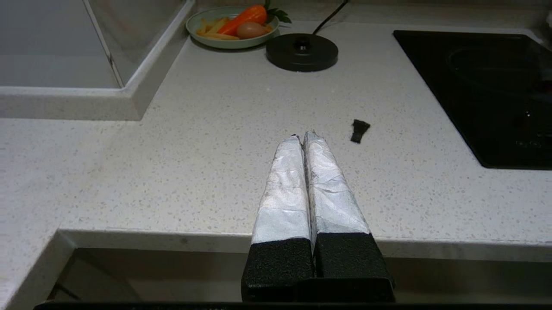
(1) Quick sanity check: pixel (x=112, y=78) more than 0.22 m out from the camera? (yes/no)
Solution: yes
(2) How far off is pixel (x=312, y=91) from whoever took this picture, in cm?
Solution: 46.0 cm
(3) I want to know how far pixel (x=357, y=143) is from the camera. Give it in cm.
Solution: 37.3 cm
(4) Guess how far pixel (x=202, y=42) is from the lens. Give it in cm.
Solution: 55.2 cm
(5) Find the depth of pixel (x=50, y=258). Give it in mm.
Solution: 265 mm
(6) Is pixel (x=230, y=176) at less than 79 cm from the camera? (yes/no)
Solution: yes
